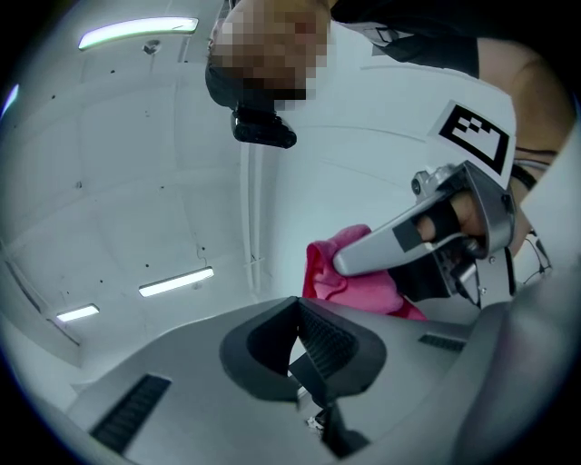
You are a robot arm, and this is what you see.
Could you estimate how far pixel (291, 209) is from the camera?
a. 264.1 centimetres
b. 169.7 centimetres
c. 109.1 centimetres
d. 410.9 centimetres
b
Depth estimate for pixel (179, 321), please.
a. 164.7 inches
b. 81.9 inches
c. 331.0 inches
b
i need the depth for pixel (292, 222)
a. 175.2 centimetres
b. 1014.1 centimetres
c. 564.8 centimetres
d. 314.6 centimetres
a
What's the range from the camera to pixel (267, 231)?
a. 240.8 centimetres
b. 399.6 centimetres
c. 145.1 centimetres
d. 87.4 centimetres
a
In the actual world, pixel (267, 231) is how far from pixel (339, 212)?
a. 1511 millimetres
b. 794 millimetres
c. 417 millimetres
a
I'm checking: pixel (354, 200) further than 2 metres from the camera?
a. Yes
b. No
b
